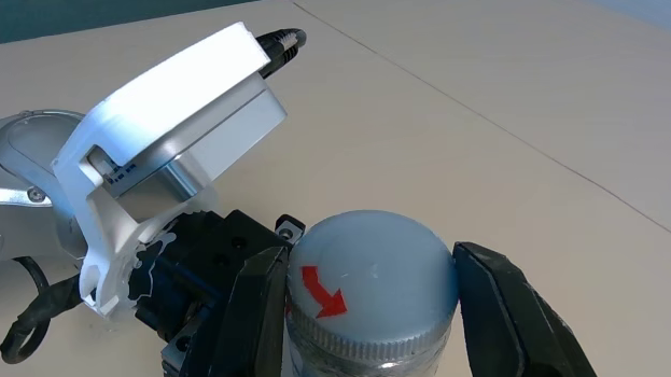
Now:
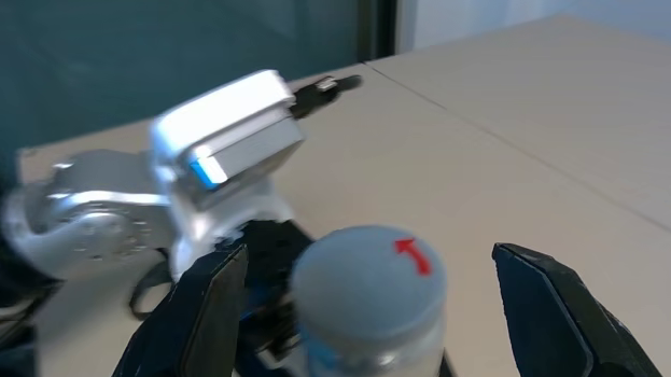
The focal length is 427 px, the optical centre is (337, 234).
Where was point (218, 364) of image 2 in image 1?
on the gripper
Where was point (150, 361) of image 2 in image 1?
on the gripper
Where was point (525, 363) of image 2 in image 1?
on the gripper
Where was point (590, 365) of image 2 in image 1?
on the gripper
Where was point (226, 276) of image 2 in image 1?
on the gripper
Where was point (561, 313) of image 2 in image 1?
on the gripper
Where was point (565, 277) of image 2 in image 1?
on the gripper
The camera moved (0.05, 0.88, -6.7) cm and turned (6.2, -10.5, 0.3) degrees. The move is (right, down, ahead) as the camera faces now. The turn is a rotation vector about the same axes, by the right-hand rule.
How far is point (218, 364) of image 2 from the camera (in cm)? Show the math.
In image 1: it moves with the camera, so can't triangulate
Estimated depth ≈ 9.3 cm
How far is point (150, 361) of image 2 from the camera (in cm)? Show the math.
In image 1: it moves with the camera, so can't triangulate
Estimated depth ≈ 7.5 cm
